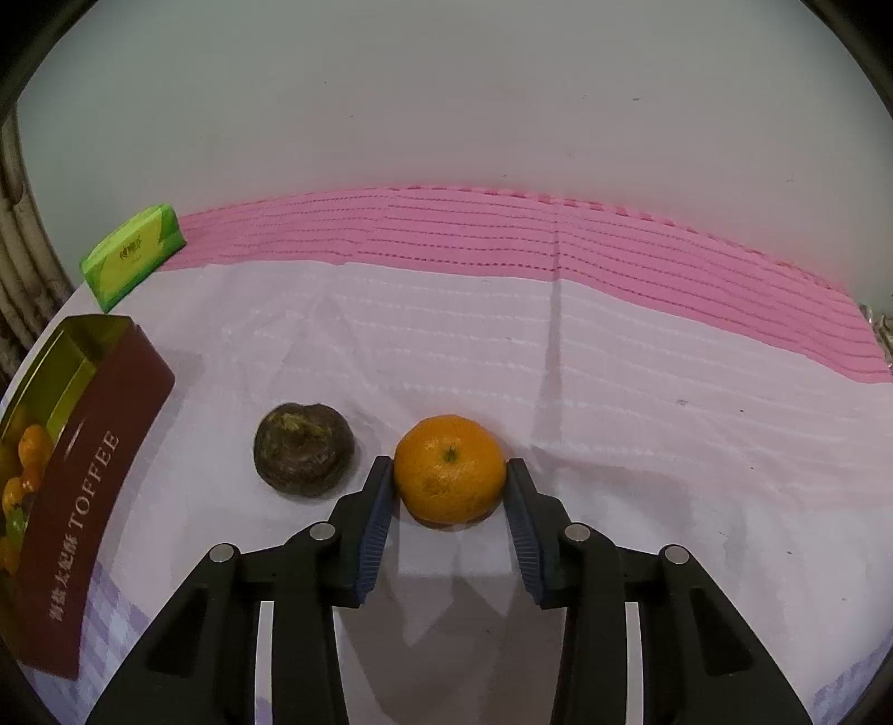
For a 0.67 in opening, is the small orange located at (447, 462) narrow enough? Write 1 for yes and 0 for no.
0
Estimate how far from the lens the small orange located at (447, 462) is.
Approx. 4.0 in
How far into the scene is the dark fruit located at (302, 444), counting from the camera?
Approx. 4.7 in
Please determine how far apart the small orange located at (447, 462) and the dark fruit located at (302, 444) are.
Approx. 2.3 in
